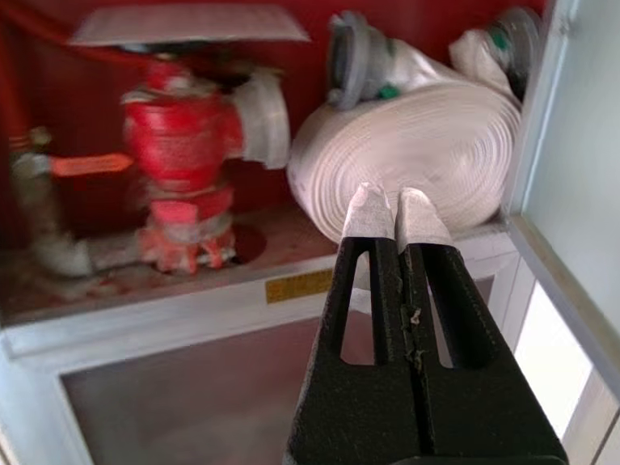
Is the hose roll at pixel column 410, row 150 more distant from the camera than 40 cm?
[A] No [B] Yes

[B]

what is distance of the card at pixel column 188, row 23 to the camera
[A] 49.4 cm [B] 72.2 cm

[A]

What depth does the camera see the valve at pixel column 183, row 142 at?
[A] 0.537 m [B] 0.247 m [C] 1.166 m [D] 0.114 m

[A]

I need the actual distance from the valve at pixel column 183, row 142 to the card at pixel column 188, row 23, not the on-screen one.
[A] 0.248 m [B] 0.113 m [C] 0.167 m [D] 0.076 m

[B]

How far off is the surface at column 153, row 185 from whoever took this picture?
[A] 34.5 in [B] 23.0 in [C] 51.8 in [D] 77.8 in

[B]

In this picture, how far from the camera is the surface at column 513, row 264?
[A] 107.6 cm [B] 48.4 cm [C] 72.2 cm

[C]

